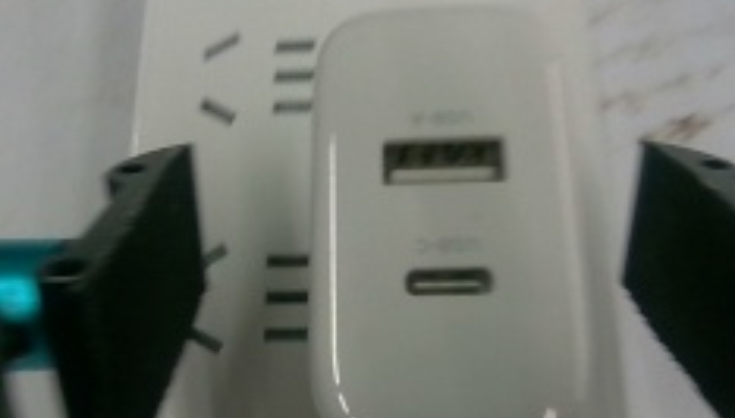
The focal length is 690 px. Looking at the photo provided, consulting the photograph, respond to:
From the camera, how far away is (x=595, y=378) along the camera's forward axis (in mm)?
110

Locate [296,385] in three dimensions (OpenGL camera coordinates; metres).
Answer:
(-0.012, -0.029, -0.113)

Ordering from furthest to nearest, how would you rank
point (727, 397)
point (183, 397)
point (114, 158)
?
point (114, 158)
point (183, 397)
point (727, 397)

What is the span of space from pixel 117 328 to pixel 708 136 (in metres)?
0.132

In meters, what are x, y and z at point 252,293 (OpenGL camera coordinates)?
(-0.020, -0.015, -0.118)

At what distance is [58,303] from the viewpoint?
0.070 metres

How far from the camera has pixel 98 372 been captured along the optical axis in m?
0.072

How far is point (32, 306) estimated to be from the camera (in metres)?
0.074

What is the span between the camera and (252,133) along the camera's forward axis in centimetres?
12.7

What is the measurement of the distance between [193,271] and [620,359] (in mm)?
68

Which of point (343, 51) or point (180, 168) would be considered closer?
point (180, 168)

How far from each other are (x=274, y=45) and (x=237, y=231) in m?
0.037

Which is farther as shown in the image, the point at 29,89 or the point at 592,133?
the point at 29,89

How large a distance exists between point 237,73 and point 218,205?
1.04 inches

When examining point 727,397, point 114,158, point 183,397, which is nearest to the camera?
point 727,397

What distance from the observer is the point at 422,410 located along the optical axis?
0.099 metres

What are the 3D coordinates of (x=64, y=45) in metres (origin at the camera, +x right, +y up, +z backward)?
(-0.075, 0.041, -0.170)

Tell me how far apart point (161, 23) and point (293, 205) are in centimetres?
4.7

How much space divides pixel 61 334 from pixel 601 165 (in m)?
0.092

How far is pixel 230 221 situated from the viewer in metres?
0.122

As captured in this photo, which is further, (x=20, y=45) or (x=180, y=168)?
(x=20, y=45)

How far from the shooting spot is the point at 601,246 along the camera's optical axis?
10.4cm

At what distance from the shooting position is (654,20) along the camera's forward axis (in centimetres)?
16.2
